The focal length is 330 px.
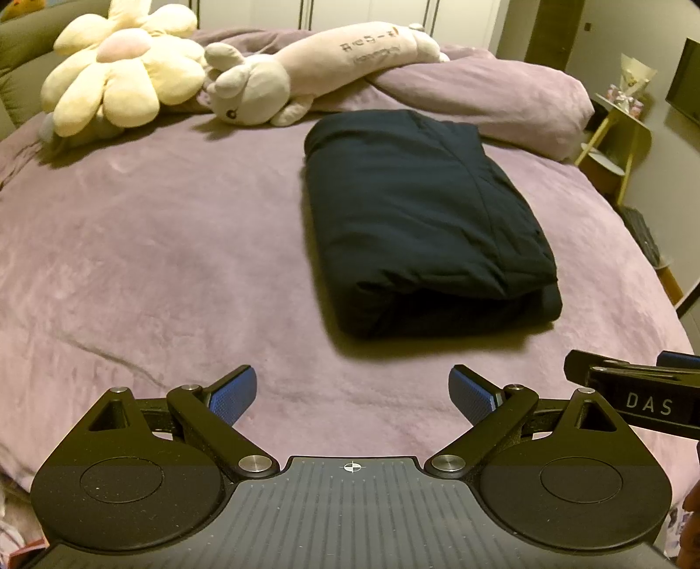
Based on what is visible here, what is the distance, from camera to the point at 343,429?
9.47 inches

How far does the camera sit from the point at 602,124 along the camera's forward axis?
4.719 feet

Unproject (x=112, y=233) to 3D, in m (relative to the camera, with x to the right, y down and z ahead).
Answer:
(-0.336, -0.080, 0.363)

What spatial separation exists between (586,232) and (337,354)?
52.6cm

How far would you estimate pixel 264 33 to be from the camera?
0.709m

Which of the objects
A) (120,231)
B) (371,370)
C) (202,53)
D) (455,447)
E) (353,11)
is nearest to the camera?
(455,447)

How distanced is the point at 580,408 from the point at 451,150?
0.339m

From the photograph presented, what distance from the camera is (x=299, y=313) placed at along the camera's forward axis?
12.21 inches

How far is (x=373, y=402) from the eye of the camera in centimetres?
25.8

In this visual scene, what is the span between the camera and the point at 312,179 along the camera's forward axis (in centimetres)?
37.4

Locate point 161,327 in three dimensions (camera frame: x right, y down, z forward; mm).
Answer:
(-190, 37, 285)

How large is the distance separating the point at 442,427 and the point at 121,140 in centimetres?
82.6

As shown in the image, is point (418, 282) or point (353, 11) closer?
point (418, 282)

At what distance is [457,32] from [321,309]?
2.254 meters

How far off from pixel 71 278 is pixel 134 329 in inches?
5.83

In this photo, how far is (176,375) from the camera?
259mm

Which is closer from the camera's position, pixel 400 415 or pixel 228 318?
pixel 400 415

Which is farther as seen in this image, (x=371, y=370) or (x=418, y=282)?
(x=371, y=370)

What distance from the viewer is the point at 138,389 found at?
0.801 feet

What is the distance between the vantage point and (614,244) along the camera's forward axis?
482mm

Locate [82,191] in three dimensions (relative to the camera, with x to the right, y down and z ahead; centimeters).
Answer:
(-48.9, -17.8, 42.2)

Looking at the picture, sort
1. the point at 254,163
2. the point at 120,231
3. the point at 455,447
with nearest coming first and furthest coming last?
the point at 455,447, the point at 120,231, the point at 254,163

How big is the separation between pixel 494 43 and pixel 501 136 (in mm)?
1744
